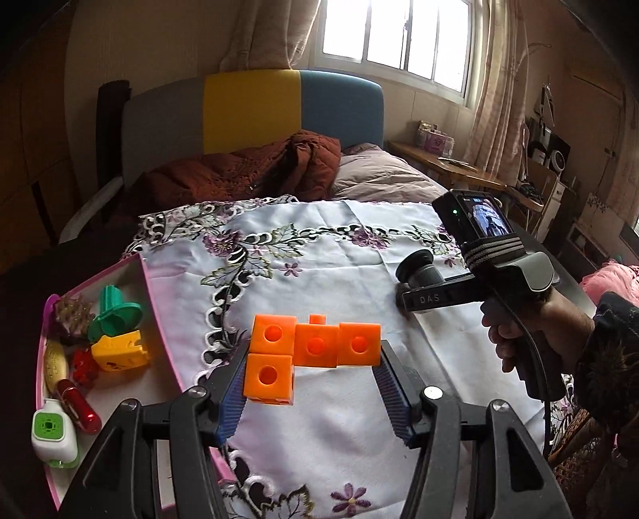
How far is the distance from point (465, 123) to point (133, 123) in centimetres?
190.5

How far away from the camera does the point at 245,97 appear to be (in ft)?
2.330

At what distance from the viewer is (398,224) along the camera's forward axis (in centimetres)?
44.4

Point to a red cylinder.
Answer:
(78, 405)

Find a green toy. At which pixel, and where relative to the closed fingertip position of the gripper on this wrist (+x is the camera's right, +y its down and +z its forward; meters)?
(116,311), offset (-0.203, -0.001, 0.061)

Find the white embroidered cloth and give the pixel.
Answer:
(344, 248)

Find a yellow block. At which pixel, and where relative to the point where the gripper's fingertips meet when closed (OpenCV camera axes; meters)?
[120, 351], offset (-0.179, 0.033, 0.038)

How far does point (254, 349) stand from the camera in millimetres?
99

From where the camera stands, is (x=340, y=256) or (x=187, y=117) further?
(x=187, y=117)

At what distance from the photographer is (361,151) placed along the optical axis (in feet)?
2.783

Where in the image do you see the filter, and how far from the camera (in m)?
[417, 272], 0.280 m

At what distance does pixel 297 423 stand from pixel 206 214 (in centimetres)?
36.6

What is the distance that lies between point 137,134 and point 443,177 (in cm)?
126.8

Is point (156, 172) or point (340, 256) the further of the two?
point (156, 172)

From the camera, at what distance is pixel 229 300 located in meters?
0.268

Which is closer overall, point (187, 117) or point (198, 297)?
point (198, 297)

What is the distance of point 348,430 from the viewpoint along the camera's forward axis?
6.65 inches

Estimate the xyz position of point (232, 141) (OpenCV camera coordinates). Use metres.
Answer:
(-0.303, -0.514, 0.776)

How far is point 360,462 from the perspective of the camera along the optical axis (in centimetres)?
14.8

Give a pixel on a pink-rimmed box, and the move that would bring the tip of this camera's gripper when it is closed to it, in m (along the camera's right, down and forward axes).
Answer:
(147,361), offset (-0.157, 0.043, 0.054)

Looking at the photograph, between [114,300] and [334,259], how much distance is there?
0.945ft

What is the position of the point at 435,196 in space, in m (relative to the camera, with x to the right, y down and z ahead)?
(0.351, -0.240, 0.623)

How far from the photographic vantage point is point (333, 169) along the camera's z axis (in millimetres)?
674
